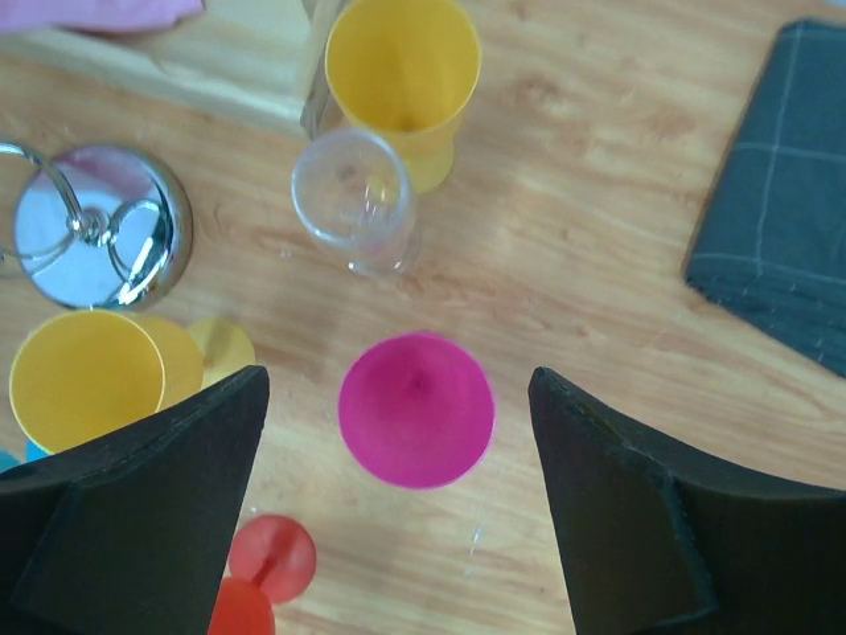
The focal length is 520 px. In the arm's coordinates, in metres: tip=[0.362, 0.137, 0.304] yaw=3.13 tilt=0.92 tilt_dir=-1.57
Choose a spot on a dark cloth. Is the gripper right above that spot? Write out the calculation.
Dark cloth: pixel (768, 254)
Spot straight below the gripper: (414, 355)
Offset right in the image ≈ 0.285 m
Offset up in the image ≈ 0.083 m
Image right, in the arm's axes = (cos(yaw), sin(yaw)) = (cos(3.13), sin(3.13)) = (-1.000, 0.012)
Image up, in the arm's axes = (-sin(yaw), cos(yaw)) = (-0.012, -1.000)
Move = offset right * image right + offset up * image up = 0.285 * (-1.000, 0.012) + 0.083 * (-0.012, -1.000) = (-0.286, -0.080) m
Target = tip + move = (0.362, 0.137) + (-0.286, -0.080) = (0.076, 0.057) m
Length of the move = sqrt((-0.286)^2 + (-0.080)^2) = 0.297 m
Lined up (within 0.02 m)? 0.297 >= 0.02, so no
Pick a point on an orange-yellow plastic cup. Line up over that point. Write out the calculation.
Orange-yellow plastic cup: pixel (403, 58)
Spot straight below the gripper: (414, 355)
Offset right in the image ≈ -0.005 m
Offset up in the image ≈ 0.193 m
Image right, in the arm's axes = (cos(yaw), sin(yaw)) = (cos(3.13), sin(3.13)) = (-1.000, 0.012)
Image up, in the arm's axes = (-sin(yaw), cos(yaw)) = (-0.012, -1.000)
Move = offset right * image right + offset up * image up = -0.005 * (-1.000, 0.012) + 0.193 * (-0.012, -1.000) = (0.003, -0.193) m
Target = tip + move = (0.362, 0.137) + (0.003, -0.193) = (0.365, -0.056) m
Length of the move = sqrt(0.003^2 + (-0.193)^2) = 0.193 m
Lined up to begin with (within 0.02 m)? 0.193 >= 0.02, so no
